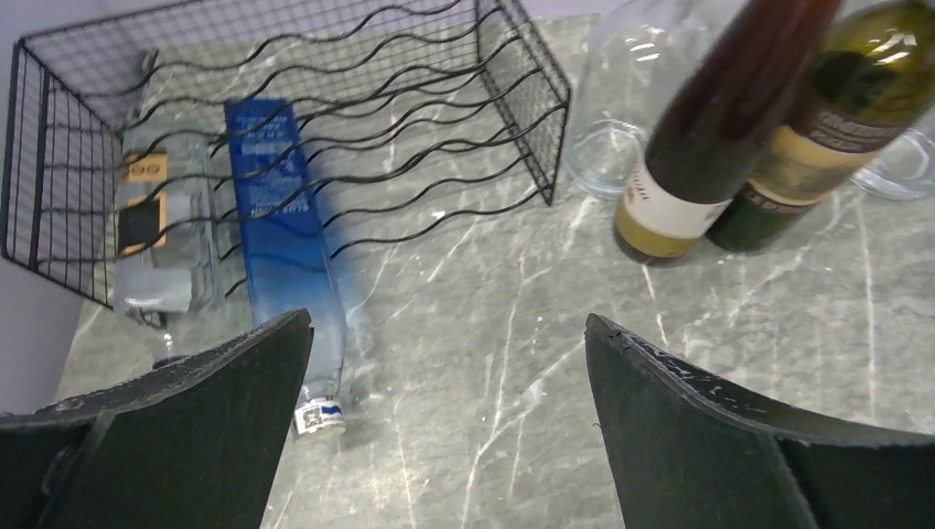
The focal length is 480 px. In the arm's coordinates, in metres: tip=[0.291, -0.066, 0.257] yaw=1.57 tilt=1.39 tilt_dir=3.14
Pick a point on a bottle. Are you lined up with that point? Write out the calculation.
Bottle: at (726, 112)
Going straight down, the gripper lands at: (459, 443)
Offset right in the picture: about 0.155 m
Offset up in the picture: about 0.154 m
Picture right, in the arm's axes = (cos(yaw), sin(yaw)) = (cos(1.57), sin(1.57)) = (0.001, 1.000)
Picture up, in the arm's axes = (-sin(yaw), cos(yaw)) = (-1.000, 0.001)
Move = offset right * picture right + offset up * picture up = 0.155 * (0.001, 1.000) + 0.154 * (-1.000, 0.001) = (-0.154, 0.155) m
Goal = tip + move = (0.291, -0.066) + (-0.154, 0.155) = (0.137, 0.089) m
Distance to move = sqrt((-0.154)^2 + 0.155^2) = 0.218 m
Lined up (within 0.02 m)? 0.218 >= 0.02, so no
